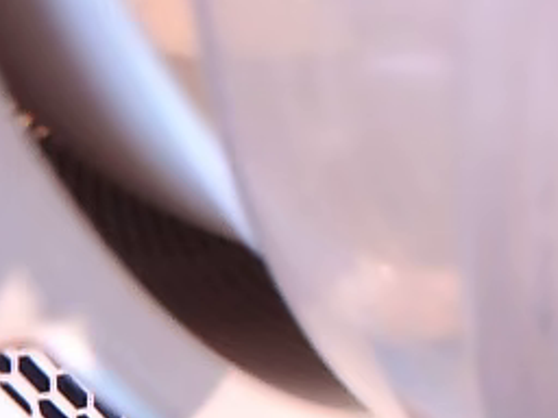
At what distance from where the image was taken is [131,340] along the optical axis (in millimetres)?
127

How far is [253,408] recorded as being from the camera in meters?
0.14

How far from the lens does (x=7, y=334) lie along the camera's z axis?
0.11 m

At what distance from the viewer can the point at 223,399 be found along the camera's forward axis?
141 mm

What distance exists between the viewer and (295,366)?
0.516ft

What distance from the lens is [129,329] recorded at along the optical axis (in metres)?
0.13

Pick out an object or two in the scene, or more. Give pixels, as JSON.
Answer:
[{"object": "plastic microwave lid", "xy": [550, 179]}]
